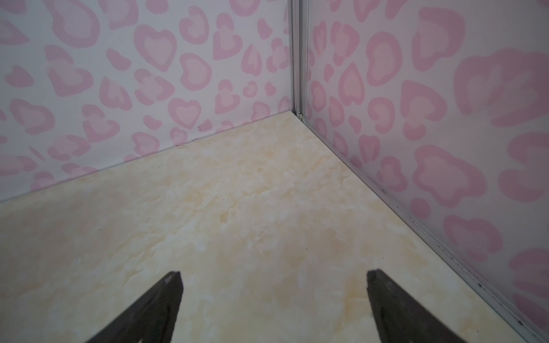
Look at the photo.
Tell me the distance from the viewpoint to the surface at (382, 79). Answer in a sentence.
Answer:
The surface at (382, 79) sits about 31.2 cm away.
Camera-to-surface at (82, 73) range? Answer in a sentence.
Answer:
It's roughly 35.9 cm from the lens.
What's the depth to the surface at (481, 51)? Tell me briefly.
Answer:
Approximately 19.9 cm.
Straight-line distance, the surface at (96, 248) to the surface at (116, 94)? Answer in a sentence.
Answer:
I'd say 28.4 cm.
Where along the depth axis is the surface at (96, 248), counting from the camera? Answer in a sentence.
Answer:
Its depth is about 29.7 cm.
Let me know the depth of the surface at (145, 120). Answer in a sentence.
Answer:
Its depth is about 44.2 cm.
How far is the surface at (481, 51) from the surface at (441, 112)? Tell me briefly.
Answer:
Looks like 6.7 cm.
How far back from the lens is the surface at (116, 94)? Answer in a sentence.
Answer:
It's 39.6 cm away.
